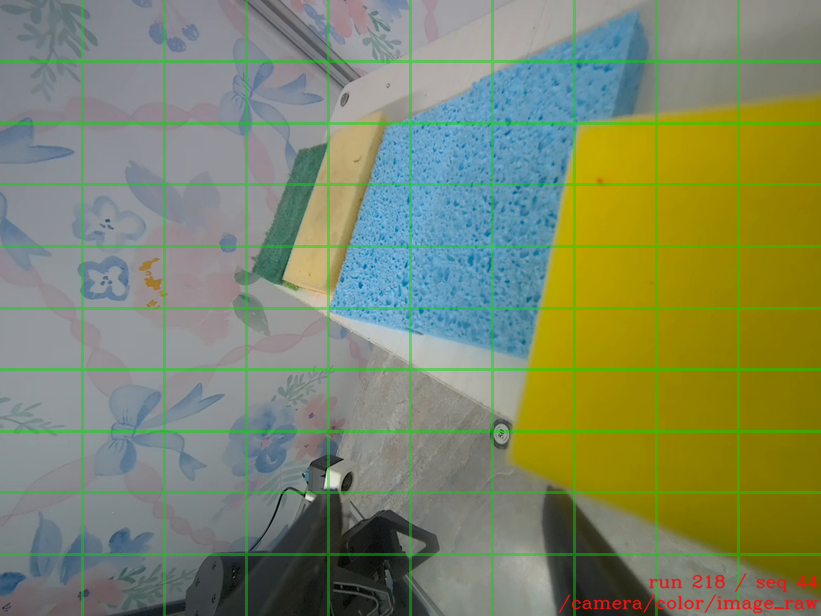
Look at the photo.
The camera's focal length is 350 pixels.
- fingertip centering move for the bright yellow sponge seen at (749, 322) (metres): 0.061 right and 0.055 up
